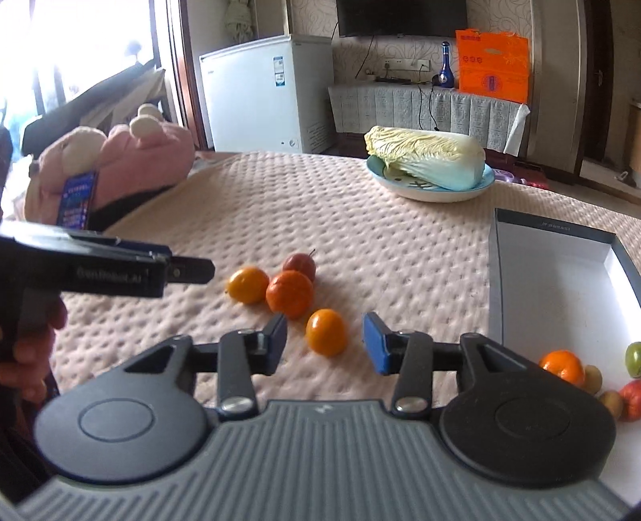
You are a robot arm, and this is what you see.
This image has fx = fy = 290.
camera range to the spot at pixel (438, 146):
38 cm
the spot at pixel (136, 164) camera range:
43 cm
point-to-point distance the spot at pixel (136, 164)–the spot at pixel (357, 54):
199 cm
